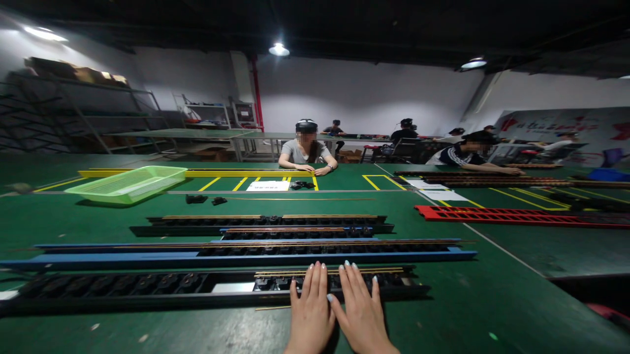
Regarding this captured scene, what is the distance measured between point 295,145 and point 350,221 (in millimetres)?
1129

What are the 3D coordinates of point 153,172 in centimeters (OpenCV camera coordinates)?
(-105.4, -3.1, 97.8)

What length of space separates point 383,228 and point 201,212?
0.743 m

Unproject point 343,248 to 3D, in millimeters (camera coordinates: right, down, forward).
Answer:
(71, 278, 444)

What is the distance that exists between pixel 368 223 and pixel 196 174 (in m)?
1.098

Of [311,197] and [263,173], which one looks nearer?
[311,197]

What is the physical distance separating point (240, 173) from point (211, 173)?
17.8cm

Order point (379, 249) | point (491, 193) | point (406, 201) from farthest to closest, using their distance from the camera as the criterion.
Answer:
point (491, 193), point (406, 201), point (379, 249)

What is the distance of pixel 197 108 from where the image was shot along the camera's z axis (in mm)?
7380

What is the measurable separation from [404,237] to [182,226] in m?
0.788

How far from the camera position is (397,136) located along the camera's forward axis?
11.626 feet

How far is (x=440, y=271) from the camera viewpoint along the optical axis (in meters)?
0.440

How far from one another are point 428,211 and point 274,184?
83.9 centimetres

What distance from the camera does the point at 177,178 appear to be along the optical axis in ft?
3.068

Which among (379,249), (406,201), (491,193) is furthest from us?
(491,193)

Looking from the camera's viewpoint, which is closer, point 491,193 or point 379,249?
point 379,249

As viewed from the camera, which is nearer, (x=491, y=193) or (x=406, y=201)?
(x=406, y=201)

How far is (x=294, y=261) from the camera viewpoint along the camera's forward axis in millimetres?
407

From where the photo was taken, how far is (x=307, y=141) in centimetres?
134.8

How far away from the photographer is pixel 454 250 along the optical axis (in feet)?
1.583

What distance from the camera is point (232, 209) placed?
0.687 m

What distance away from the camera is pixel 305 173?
1063 mm

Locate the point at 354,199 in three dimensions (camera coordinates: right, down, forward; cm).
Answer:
(19.3, 16.6, 82.1)
